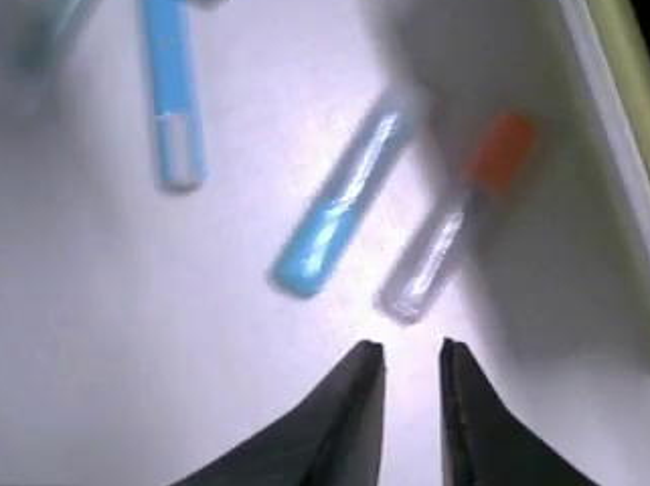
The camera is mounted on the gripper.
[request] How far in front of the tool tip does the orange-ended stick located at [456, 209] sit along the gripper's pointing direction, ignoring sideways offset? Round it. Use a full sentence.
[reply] The remaining forward travel before the fingers are even with the orange-ended stick located at [456, 209] is 20 cm.
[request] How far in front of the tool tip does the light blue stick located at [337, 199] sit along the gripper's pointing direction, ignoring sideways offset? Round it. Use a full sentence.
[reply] The remaining forward travel before the fingers are even with the light blue stick located at [337, 199] is 20 cm.
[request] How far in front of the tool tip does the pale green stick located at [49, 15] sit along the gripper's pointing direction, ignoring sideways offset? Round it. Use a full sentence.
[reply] The remaining forward travel before the fingers are even with the pale green stick located at [49, 15] is 24 cm.
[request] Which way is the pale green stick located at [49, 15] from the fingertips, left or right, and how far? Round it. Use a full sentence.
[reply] Seen from the wrist camera, the pale green stick located at [49, 15] is offset from the fingertips by 18 cm to the left.
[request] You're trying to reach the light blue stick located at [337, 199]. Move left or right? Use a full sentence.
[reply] With respect to the fingers, the light blue stick located at [337, 199] is located on the left.
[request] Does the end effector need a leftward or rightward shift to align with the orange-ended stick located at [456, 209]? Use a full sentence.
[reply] To line up with the orange-ended stick located at [456, 209], the gripper must shift right.
